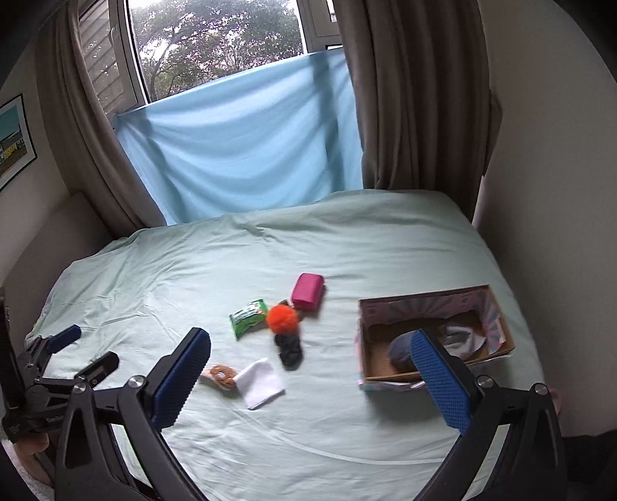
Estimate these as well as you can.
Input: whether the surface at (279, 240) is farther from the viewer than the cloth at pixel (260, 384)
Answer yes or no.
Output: yes
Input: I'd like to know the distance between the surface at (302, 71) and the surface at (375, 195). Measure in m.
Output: roughly 0.623 metres
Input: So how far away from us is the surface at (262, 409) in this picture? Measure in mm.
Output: 441 millimetres from the camera.
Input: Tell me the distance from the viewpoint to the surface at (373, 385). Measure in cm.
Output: Depth: 39.1 centimetres.
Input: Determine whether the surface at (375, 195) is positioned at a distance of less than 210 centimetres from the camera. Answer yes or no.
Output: yes
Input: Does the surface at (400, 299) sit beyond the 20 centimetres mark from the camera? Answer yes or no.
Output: yes
